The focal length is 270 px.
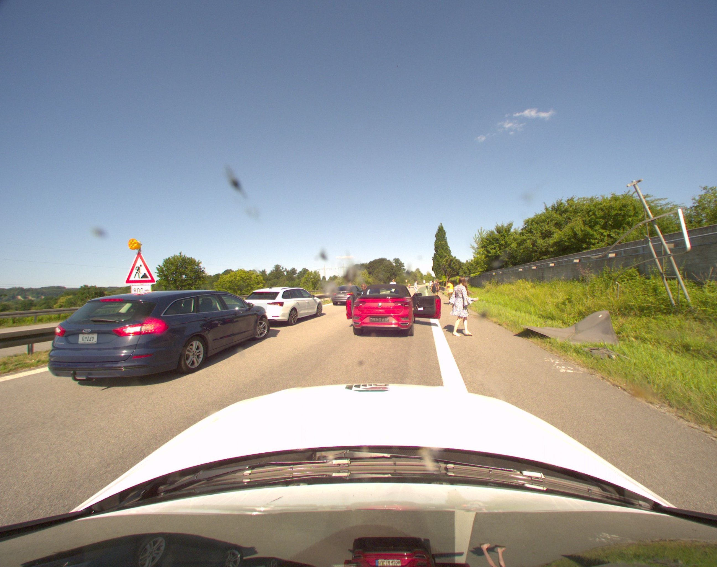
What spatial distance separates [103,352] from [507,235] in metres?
30.8

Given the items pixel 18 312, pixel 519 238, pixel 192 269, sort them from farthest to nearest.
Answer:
pixel 192 269, pixel 519 238, pixel 18 312

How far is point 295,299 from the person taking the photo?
35.1ft

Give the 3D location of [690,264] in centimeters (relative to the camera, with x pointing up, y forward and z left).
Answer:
(51, 794, -969)

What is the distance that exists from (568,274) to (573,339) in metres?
9.92

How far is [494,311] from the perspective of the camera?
12.1 metres

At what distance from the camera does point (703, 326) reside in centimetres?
596

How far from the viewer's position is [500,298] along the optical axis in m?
18.4

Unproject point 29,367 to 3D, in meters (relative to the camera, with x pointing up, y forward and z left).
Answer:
(-1.65, 5.26, 6.55)

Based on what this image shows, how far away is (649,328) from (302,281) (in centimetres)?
7459

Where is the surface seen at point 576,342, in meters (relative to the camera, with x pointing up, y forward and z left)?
(-1.39, 6.32, -5.00)

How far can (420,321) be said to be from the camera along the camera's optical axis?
10545 millimetres

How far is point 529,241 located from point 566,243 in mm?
3465

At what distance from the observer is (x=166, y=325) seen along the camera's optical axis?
436 cm

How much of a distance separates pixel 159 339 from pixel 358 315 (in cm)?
455

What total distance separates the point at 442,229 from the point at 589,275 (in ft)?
176

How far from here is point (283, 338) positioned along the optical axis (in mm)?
7784

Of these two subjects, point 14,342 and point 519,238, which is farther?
point 519,238

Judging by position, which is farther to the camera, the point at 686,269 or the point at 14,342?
the point at 686,269

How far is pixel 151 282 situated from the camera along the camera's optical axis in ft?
27.9

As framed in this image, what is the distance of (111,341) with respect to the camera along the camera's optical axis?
397 cm

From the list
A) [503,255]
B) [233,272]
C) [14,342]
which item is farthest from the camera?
[233,272]

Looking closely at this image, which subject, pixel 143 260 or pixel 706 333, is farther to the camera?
pixel 143 260
